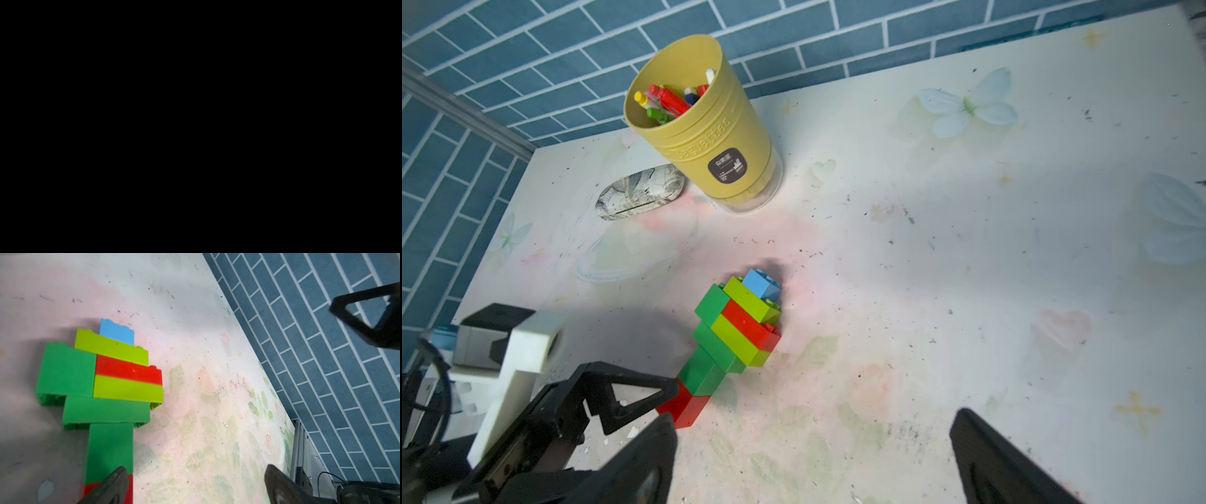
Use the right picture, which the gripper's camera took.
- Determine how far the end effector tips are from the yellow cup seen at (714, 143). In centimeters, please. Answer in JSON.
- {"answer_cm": 27.5}
